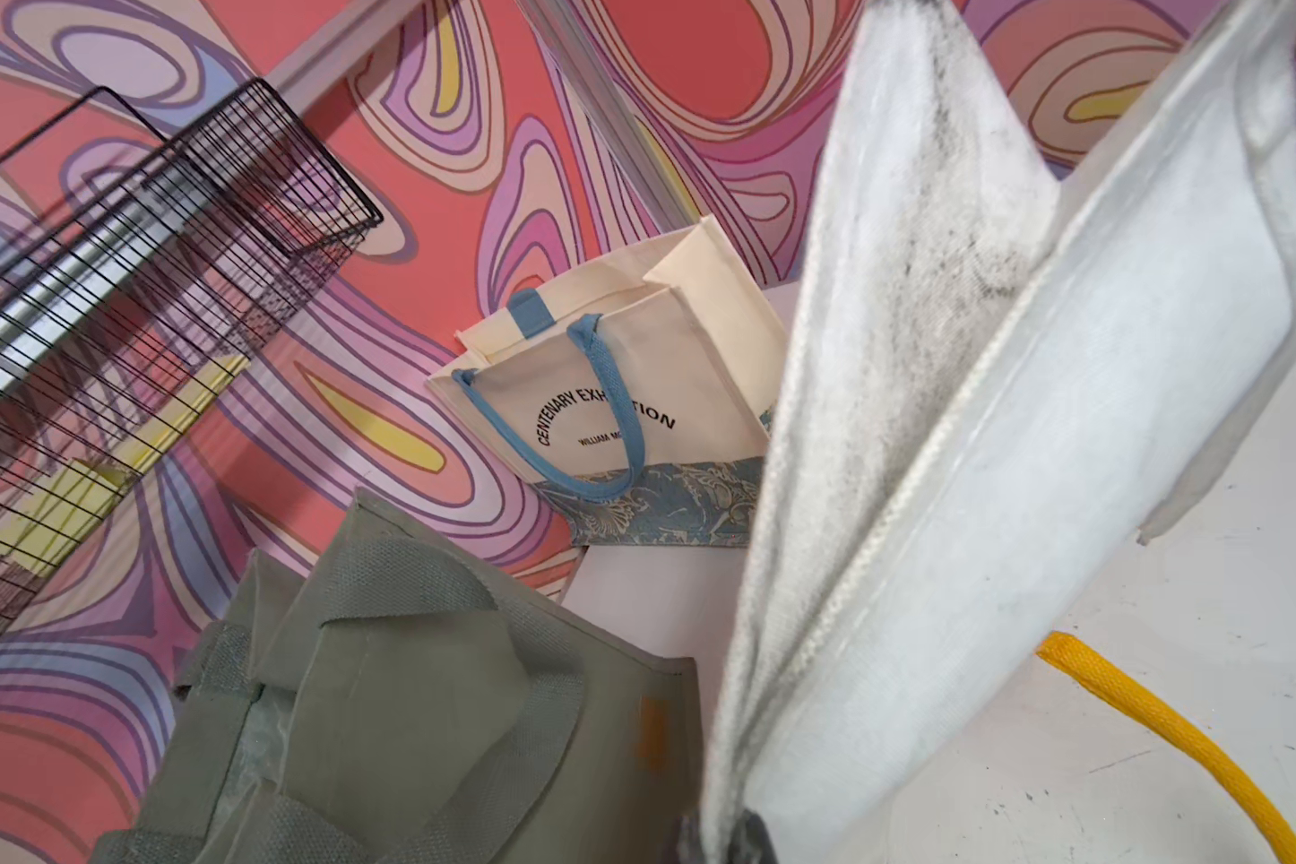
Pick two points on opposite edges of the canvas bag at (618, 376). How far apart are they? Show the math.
Physical span ≈ 28.8 cm
Edges: (556, 277), (725, 545)
Span in pixels = sqrt((725 - 556)^2 + (545 - 277)^2) = 317 px
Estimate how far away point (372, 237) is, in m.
0.57
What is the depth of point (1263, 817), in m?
0.28
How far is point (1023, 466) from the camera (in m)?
0.10
